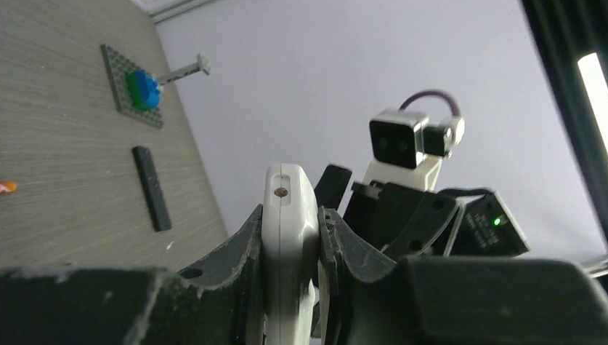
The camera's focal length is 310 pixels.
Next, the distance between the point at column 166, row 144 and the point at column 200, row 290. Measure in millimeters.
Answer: 682
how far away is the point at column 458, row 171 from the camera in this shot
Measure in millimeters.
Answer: 828
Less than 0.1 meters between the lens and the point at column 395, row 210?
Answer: no
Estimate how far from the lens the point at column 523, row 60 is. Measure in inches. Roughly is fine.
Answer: 32
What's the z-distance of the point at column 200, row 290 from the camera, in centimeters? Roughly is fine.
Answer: 4
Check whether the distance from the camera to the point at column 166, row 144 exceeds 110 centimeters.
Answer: no
